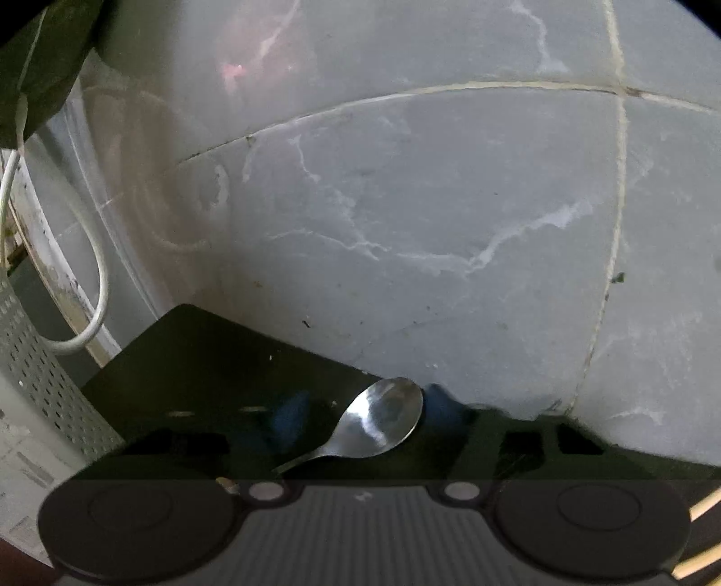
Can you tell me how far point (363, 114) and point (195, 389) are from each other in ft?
0.702

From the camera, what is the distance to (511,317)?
123 millimetres

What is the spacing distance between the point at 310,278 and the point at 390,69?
11.6cm

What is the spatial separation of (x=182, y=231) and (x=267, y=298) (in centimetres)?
10.4

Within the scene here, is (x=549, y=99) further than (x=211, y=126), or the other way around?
(x=211, y=126)

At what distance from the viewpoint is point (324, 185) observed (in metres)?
0.136

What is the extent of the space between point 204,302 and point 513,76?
0.313 meters

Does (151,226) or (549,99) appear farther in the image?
(151,226)

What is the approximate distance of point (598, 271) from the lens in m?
0.092

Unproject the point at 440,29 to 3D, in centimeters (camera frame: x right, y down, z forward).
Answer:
(2.0, -8.0, 7.4)

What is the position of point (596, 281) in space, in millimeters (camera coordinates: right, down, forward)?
(73, -8, 94)

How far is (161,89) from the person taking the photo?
15.2 centimetres

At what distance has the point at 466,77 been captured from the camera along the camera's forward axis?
3.18 inches

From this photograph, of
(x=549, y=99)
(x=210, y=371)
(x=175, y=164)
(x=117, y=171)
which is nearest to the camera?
(x=549, y=99)

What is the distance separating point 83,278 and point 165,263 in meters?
0.266

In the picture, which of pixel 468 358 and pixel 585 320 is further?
pixel 468 358

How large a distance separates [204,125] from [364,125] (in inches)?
4.16

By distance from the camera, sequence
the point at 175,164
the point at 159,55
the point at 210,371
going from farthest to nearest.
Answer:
1. the point at 210,371
2. the point at 175,164
3. the point at 159,55

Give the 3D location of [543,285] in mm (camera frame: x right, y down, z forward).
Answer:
(59, -7, 108)

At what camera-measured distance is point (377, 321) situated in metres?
0.169

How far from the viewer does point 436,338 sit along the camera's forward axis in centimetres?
15.3

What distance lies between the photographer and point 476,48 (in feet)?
0.239

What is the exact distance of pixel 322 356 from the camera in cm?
22.3
